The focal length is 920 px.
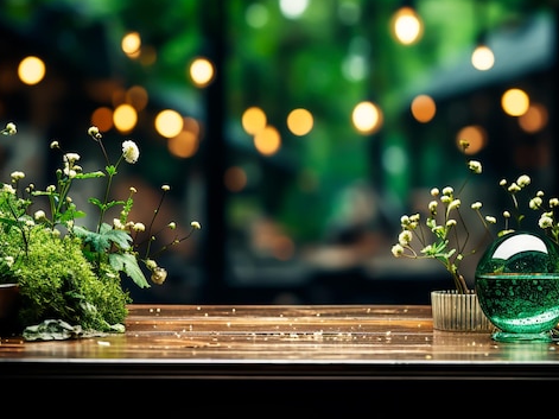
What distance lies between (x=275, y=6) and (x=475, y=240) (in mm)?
1542

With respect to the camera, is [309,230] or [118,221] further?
[309,230]

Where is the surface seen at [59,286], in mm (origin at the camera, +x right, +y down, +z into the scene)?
(-534, 188, 2249)

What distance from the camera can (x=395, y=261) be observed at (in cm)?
464

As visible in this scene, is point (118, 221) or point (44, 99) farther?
point (44, 99)

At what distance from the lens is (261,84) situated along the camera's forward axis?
15.2 ft

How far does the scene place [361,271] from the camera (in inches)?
183

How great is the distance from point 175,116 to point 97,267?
2330 mm

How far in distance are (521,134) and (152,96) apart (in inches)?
73.9

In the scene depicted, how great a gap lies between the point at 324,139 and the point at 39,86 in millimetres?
1479

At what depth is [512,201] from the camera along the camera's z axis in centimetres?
459

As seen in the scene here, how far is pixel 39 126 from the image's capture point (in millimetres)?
4734

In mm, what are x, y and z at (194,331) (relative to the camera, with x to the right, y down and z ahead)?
(-220, 315, 2374)

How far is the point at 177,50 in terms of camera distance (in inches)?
184

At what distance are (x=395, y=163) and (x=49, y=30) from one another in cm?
189

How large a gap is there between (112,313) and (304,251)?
7.70 ft

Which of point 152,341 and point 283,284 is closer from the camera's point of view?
point 152,341

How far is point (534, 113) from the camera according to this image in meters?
4.64

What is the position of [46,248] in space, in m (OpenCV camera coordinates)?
(-0.58, 0.10, 2.32)

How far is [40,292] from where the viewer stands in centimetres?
224

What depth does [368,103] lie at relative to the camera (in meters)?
4.63
